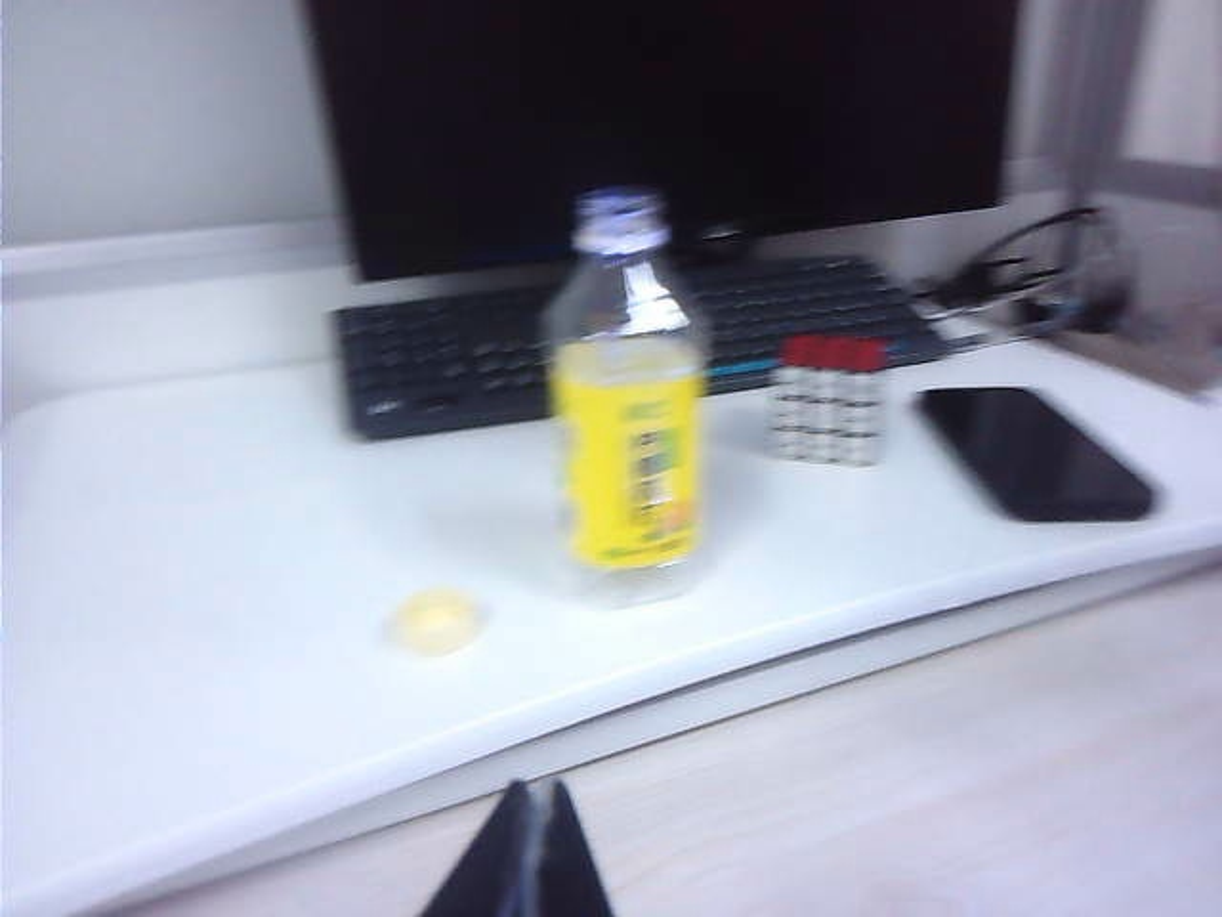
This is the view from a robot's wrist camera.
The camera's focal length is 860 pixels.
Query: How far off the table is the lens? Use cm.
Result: The camera is at 22.3 centimeters.
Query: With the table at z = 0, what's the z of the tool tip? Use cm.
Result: The tips are 14.8 centimeters up.
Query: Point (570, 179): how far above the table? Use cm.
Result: Its height is 13.4 centimeters.
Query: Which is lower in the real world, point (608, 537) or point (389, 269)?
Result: Point (608, 537) is lower.
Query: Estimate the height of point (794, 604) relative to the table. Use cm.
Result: It's 0.0 centimeters up.
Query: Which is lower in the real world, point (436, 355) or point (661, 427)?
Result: Point (436, 355) is lower.
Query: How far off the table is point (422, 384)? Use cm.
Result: Its height is 2.3 centimeters.
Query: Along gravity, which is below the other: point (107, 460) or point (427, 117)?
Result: Point (107, 460) is lower.
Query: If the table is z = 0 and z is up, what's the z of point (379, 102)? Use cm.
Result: Its height is 18.7 centimeters.
